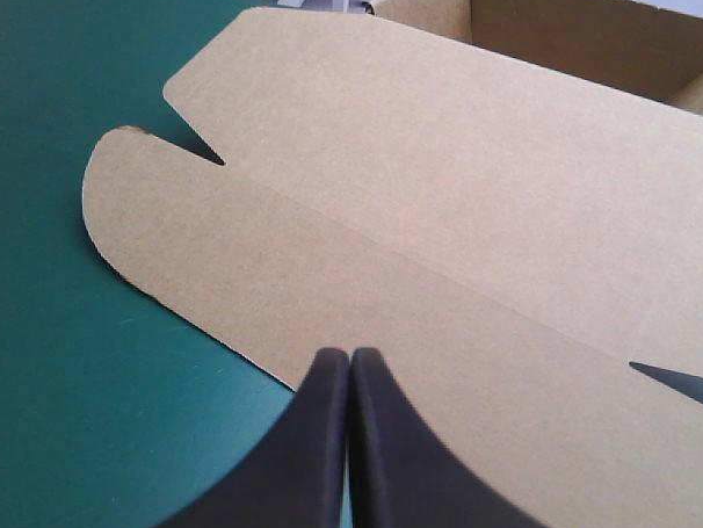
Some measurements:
Note to self: check how much farther the spot at pixel (172,377) is from the camera than the spot at pixel (238,485). Answer in a sentence. -> That's about 24 cm.
Tell me the distance from the camera to the spot at pixel (307,259). Tell me briefly. -> 33 cm or so.
What's the extra depth of the spot at pixel (154,28) beyond the spot at pixel (189,375)? Tell me briefly. -> By about 28 cm.
Depth of the spot at pixel (505,451) from the viewer? Answer in a sentence. -> It's about 26 cm away.
Tell me how far into the scene the spot at pixel (442,325) sits, measured from the camera. Answer in a sentence. -> The camera is 30 cm from the spot at pixel (442,325).
Compute the norm of the vector from the spot at pixel (154,28) to the spot at pixel (238,485). Answer in a sentence. -> That's roughly 62 cm.
What's the distance between the spot at pixel (189,375) and the spot at pixel (172,377)? Tell me briefly. -> About 1 cm, straight-line.
